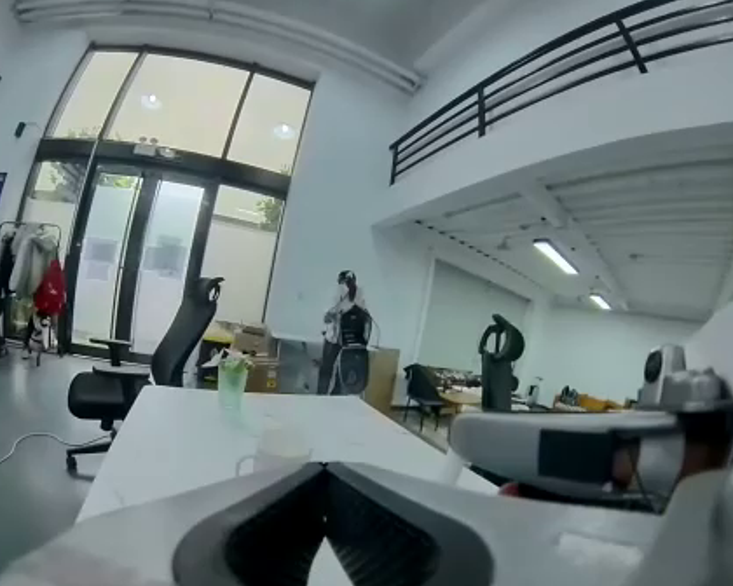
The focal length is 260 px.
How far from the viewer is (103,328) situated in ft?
7.163

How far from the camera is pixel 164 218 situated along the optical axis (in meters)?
2.583

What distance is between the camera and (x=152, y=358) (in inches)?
50.23

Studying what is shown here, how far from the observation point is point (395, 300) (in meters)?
3.713

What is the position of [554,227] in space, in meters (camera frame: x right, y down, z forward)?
(2.217, -0.802, 2.893)

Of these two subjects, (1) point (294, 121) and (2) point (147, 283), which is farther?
(1) point (294, 121)

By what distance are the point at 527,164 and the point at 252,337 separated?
297.4cm

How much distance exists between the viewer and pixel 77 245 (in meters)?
2.009

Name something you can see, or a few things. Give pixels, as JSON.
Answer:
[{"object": "cup", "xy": [274, 449]}]

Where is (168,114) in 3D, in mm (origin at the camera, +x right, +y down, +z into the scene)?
(-2378, -2415, 2499)

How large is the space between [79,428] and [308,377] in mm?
2236

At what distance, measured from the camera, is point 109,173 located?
2192 mm

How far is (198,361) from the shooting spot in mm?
2502

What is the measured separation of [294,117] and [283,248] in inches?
77.28

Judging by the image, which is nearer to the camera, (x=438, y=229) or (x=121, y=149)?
(x=121, y=149)

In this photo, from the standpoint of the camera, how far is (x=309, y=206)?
318.2 centimetres

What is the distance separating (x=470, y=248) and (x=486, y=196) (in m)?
1.987
